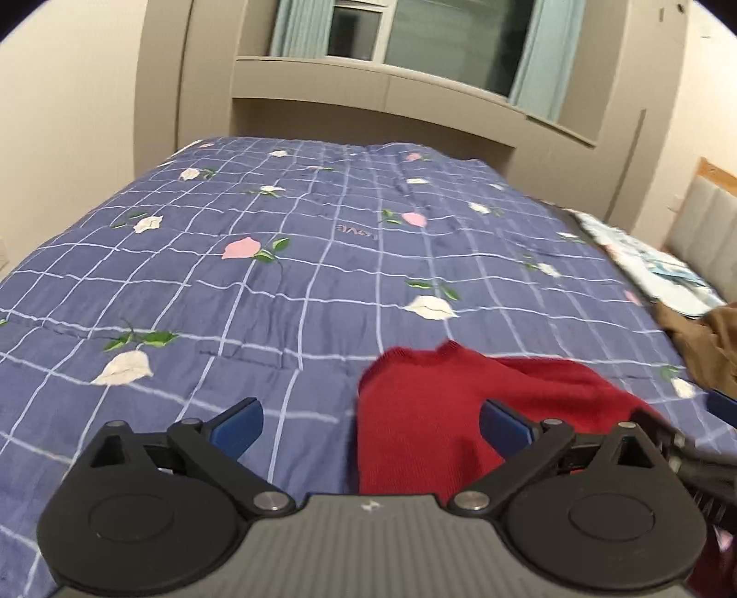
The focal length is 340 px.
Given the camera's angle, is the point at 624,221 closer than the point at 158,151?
No

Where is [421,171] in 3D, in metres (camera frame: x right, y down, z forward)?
(0.128, -0.380, 0.816)

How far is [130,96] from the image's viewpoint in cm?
107.3

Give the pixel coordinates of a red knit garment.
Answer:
(429, 414)

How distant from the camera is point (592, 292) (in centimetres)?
45.5

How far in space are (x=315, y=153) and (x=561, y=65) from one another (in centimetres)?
187.0

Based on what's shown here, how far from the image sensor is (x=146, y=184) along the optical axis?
0.508 metres

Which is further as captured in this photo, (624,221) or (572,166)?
(624,221)

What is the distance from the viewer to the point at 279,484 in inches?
6.76

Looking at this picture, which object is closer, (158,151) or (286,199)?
(286,199)

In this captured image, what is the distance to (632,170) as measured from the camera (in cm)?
144.6

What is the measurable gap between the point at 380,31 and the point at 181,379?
2249mm

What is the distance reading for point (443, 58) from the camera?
5.617 ft

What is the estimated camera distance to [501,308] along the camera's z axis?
358 mm

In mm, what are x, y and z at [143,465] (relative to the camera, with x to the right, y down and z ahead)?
(-55, 35, 64)

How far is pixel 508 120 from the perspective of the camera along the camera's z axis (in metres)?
1.345

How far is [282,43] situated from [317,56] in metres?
0.221

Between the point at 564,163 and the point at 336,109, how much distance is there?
3.922 ft
